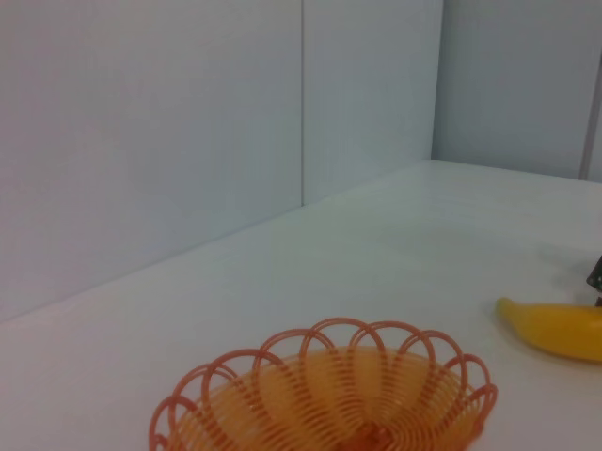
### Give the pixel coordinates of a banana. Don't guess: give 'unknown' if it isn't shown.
<554, 327>

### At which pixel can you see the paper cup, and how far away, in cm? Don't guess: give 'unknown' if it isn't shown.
unknown

